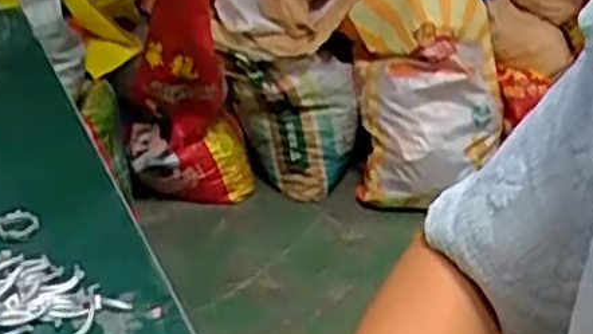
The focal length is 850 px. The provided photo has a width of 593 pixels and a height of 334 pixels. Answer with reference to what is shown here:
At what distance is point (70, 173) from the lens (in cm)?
59.7

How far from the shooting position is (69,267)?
0.476 m

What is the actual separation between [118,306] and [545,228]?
0.762 feet

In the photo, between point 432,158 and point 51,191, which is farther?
point 432,158

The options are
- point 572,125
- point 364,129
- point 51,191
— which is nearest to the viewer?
point 572,125

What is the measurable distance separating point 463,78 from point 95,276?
4.997 feet

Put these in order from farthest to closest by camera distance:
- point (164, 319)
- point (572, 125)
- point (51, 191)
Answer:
point (51, 191) → point (164, 319) → point (572, 125)

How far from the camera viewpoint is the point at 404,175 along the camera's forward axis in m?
1.900

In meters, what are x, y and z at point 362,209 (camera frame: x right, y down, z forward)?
(0.153, 0.099, 1.954)

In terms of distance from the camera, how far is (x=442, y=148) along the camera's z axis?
1.896 metres

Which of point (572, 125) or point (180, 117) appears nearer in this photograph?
point (572, 125)

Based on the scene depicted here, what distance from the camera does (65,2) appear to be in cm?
175.6

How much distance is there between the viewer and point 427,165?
1.909 metres

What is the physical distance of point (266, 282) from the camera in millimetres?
1742

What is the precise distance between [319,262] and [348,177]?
31.5cm

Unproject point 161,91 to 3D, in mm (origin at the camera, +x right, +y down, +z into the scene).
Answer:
(-278, -156, 1775)

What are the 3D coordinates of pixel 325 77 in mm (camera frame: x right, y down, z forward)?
(67, -208, 1963)

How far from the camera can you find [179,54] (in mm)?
1728

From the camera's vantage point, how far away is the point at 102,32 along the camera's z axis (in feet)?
6.542

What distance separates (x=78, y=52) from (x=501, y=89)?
931 mm

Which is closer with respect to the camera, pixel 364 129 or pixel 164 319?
pixel 164 319

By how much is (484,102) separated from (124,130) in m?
0.798

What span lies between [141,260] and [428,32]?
147.8 centimetres
